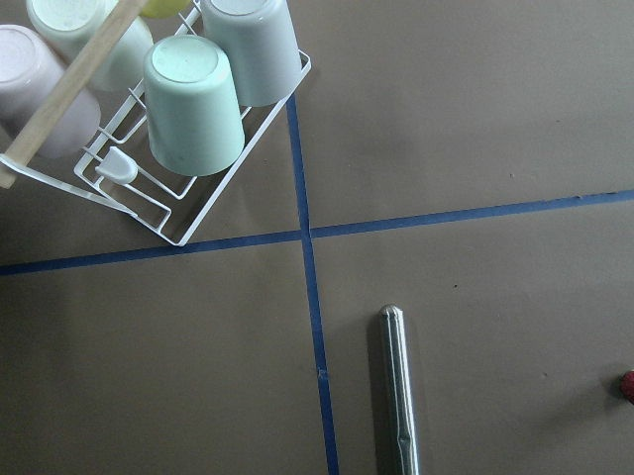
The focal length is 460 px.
Please determine how far apart pixel (x=199, y=83) and pixel (x=49, y=460) are. Report lengths in m. Round it.

About 0.38 m

Find the distance between pixel (x=199, y=83) and the camera. Report lengths in m. Round it.

About 0.31 m

I wonder if pixel (x=28, y=85) is further away from the camera than pixel (x=14, y=416).

No

